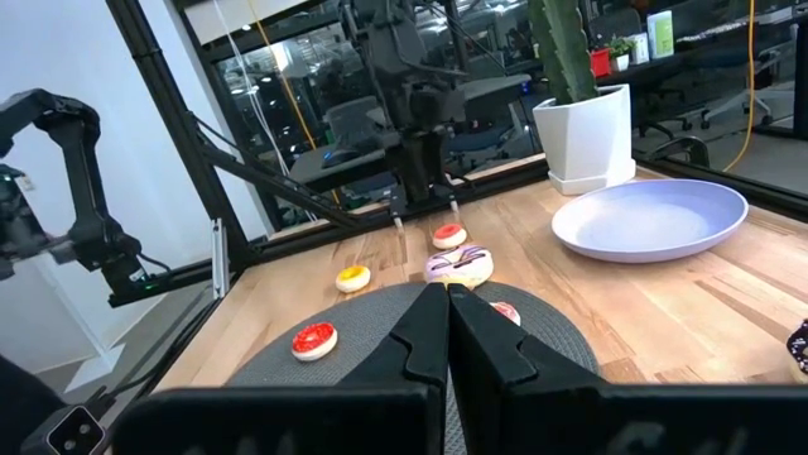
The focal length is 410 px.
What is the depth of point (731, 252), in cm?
39.6
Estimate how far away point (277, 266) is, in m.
0.75
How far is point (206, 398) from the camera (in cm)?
3.5
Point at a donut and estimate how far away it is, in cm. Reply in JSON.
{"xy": [461, 266], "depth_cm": 47.1}
